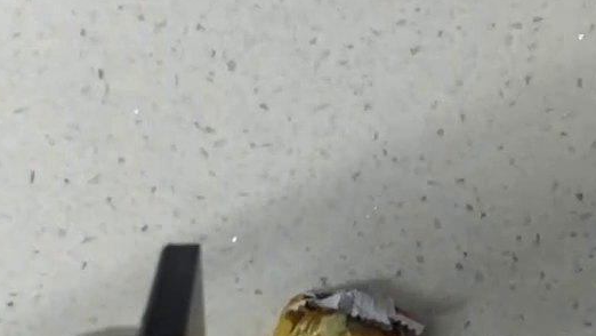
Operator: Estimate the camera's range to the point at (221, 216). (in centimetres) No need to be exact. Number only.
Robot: 27
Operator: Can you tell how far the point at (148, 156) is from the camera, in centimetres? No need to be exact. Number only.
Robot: 27
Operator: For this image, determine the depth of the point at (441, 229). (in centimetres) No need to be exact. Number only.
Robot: 28
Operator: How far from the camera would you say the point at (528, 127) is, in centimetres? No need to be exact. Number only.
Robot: 28
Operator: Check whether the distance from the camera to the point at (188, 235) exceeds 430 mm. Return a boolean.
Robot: False
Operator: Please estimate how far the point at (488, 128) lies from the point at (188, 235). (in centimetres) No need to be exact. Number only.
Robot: 10
